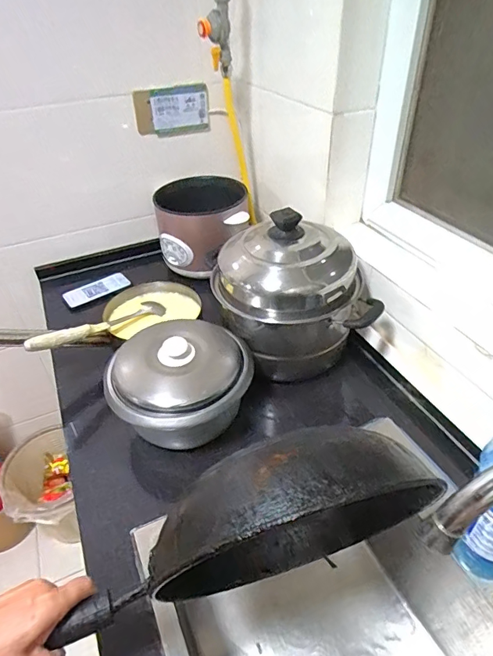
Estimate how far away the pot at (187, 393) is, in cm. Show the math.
Opposite edges: (103, 381), (252, 381)
Real span ≈ 24.4 cm
Apparent span = 252 - 103 = 149 px
Focal length ≈ 430 px
Depth = focal length * real span / apparent span = 430 * 24.4 / 149 = 70.4 cm
